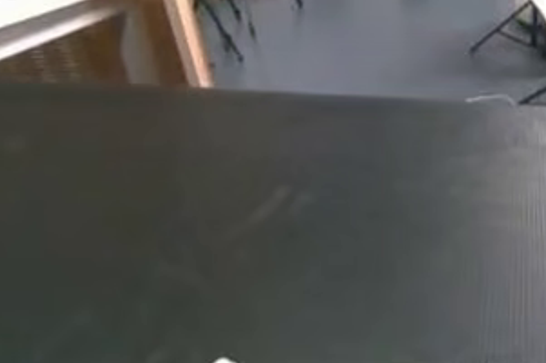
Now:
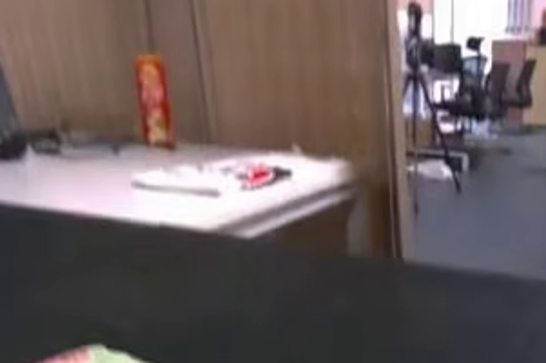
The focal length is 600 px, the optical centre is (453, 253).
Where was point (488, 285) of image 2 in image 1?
[218, 103]
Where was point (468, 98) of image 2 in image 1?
out of view
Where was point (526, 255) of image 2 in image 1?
[375, 73]
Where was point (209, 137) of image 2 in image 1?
out of view
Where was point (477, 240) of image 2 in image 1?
[322, 62]
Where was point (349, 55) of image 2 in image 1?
out of view
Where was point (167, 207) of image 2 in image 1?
out of view
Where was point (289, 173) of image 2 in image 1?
out of view
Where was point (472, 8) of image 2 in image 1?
out of view
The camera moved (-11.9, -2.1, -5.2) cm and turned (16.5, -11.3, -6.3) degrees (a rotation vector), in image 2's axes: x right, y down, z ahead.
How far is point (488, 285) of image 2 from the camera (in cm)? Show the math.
Match in image 1: (218, 103)
Lens distortion: small
Corrected for the turn = (218, 103) rotated by (-16.5, 11.3, 6.3) degrees = (359, 266)
Parallax in x = 359 - 488 = -129 px
Pixels from centre = 359 - 453 = -94 px
Depth = (focal length * move right - pixels from centre * move ahead) / parallax = (600 * (-11.9) - (-94) * (-5.2)) / (-129) = (-7140 - 488.8) / (-129) = -7628.8 / (-129) = 59.1 cm
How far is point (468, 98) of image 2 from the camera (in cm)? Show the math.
Match in image 1: out of view, so can't triangulate
Depth ~ 611.1 cm
